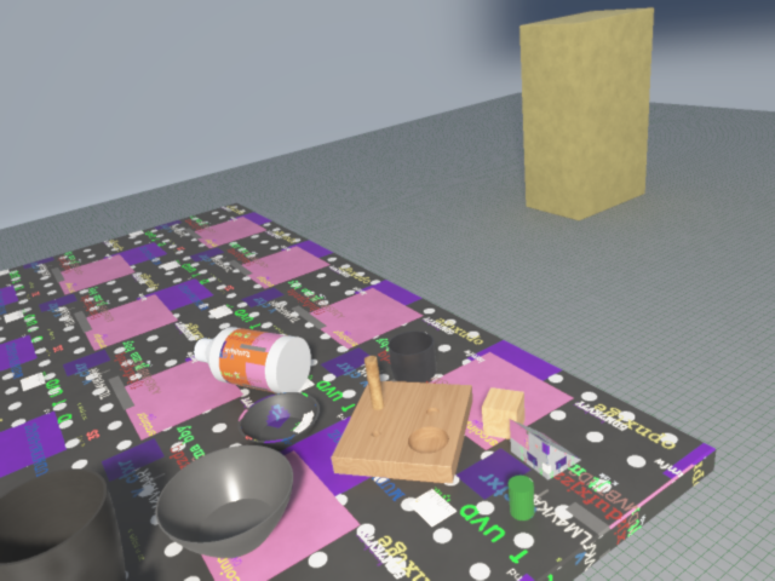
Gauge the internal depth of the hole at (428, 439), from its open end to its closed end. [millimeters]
14 millimetres
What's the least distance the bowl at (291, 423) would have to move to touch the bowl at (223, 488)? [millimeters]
40 millimetres
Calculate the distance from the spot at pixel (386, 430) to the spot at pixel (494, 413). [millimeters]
110 millimetres
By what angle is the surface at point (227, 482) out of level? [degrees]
57 degrees
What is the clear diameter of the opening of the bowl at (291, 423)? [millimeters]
83 millimetres
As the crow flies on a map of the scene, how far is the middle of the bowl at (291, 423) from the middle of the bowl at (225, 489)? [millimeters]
138 millimetres
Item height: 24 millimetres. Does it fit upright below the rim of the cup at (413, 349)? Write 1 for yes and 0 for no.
1
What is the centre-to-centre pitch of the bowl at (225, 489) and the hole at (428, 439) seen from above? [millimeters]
195 millimetres
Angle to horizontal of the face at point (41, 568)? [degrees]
87 degrees
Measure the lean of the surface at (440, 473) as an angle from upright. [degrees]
0 degrees
